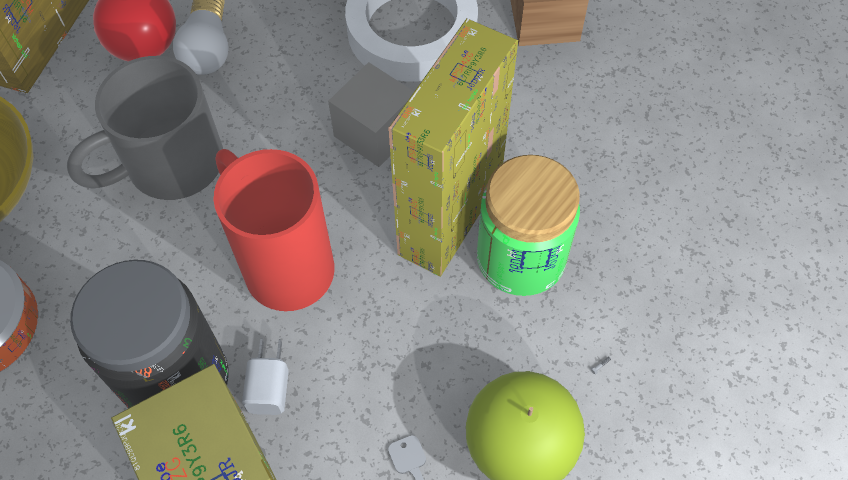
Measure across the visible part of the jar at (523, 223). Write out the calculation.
True size ≈ 6.3 cm
Opposite edges: (480, 215), (574, 234)
Apparent size = √((574 - 480)² + (234 - 215)²) = 96 px
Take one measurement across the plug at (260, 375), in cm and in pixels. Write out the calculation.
True size ≈ 2.8 cm
Opposite edges: (246, 374), (287, 378)
Apparent size = √((287 - 246)² + (378 - 374)²) = 41 px
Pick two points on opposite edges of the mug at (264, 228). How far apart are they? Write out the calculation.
True size ≈ 6.4 cm
Opposite edges: (226, 236), (324, 216)
Apparent size = √((324 - 226)² + (236 - 216)²) = 100 px
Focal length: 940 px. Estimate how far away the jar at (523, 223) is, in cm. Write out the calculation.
Depth = focal length · true size / apparent size = 940 · 6.3 / 96 = 61.7 cm
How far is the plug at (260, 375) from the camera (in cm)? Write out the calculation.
Depth = focal length · true size / apparent size = 940 · 2.8 / 41 = 64.2 cm
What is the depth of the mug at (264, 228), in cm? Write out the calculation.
Depth = focal length · true size / apparent size = 940 · 6.4 / 100 = 60.2 cm
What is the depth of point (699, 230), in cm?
70.1
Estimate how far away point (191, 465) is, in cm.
52.4
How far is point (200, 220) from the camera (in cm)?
70.9
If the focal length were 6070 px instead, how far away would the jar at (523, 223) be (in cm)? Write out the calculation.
Depth = focal length · true size / apparent size = 6070 · 6.3 / 96 = 398.3 cm
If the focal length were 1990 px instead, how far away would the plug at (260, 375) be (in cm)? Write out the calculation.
Depth = focal length · true size / apparent size = 1990 · 2.8 / 41 = 135.9 cm
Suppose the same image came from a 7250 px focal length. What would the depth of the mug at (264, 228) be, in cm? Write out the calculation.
Depth = focal length · true size / apparent size = 7250 · 6.4 / 100 = 464.0 cm
